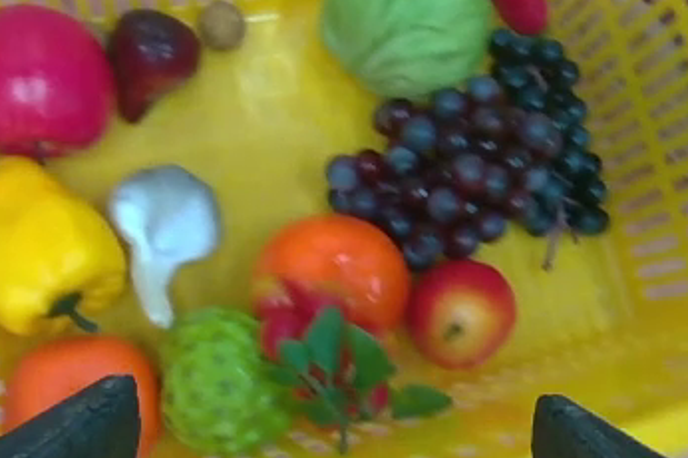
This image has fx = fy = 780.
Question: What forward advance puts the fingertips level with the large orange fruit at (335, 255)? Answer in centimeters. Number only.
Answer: 19.8

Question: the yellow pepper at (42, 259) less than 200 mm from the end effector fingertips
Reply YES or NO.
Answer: NO

